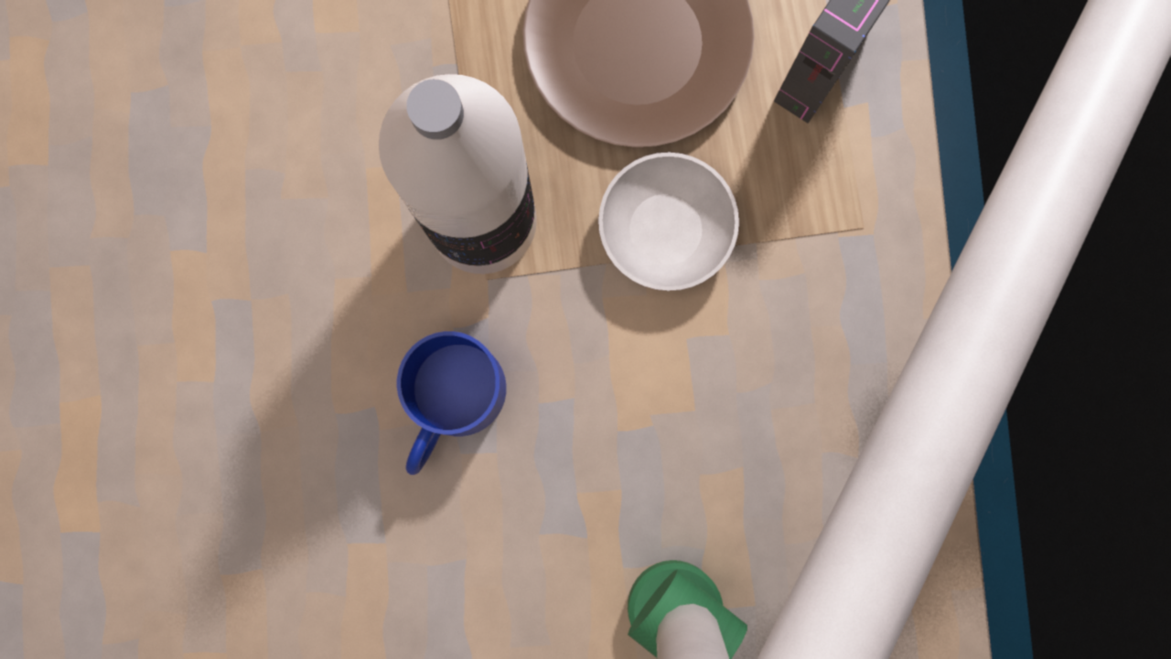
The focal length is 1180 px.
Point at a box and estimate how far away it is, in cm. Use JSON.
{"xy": [827, 54], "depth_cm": 82.7}
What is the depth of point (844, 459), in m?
0.939
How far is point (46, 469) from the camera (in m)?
0.938
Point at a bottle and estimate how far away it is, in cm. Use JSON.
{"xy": [461, 170], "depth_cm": 69.3}
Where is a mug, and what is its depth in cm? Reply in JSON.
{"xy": [448, 390], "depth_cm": 94.1}
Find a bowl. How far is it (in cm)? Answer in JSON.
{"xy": [669, 221], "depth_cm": 95.4}
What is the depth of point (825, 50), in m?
0.824
